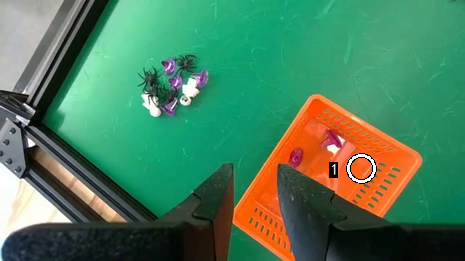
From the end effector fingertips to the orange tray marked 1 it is 20.4 centimeters.
